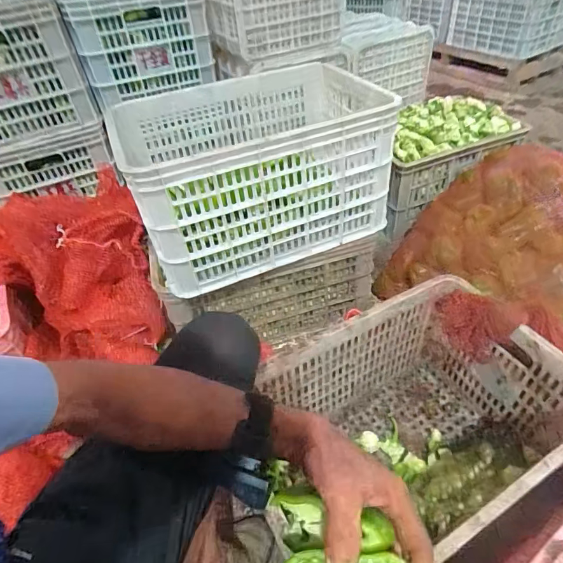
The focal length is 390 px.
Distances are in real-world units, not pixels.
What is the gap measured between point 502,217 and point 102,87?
1.061 metres

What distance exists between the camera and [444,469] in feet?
2.401

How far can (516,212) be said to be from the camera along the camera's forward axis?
99.2 cm

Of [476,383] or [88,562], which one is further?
[476,383]

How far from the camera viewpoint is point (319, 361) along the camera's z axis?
734 millimetres

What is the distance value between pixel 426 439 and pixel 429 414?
0.062 meters

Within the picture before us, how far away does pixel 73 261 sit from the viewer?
2.949 feet

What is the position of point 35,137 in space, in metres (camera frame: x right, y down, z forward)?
(-0.582, -0.343, 0.952)

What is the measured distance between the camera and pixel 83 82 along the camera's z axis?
3.081ft

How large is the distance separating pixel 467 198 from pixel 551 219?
21.1cm

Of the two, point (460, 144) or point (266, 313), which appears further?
point (460, 144)

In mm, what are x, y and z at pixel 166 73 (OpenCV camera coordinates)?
(-287, -522, 992)

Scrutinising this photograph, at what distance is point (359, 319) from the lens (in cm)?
72.6

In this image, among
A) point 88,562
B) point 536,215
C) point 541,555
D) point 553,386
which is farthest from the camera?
point 536,215

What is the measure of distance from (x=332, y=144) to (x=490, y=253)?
58.7 cm

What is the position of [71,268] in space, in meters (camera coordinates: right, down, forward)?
(-0.468, -0.029, 0.899)

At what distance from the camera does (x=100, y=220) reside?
0.919 meters

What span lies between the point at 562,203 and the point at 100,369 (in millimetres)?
1063

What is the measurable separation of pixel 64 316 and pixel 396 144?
3.254 ft

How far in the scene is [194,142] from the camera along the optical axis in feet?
3.158

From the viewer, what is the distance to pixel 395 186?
3.669ft

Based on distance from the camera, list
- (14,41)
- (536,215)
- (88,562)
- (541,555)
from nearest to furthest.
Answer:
(88,562) < (541,555) < (14,41) < (536,215)
